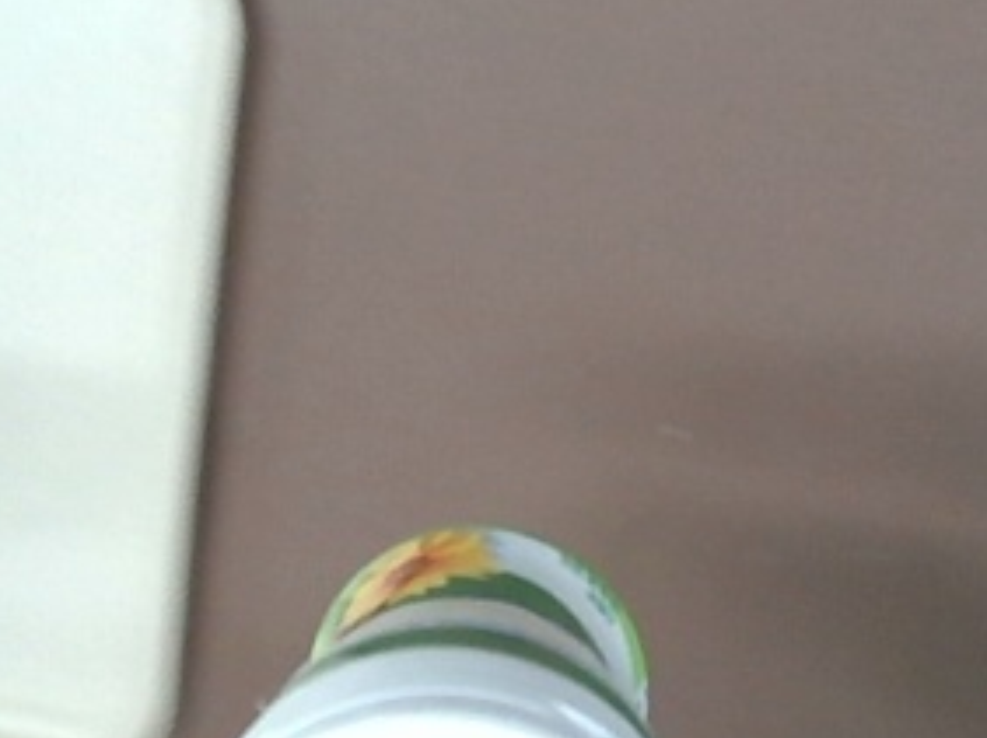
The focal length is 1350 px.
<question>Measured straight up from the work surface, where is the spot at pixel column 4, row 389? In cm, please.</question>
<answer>0.0</answer>
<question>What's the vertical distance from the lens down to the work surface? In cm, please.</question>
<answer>38.1</answer>
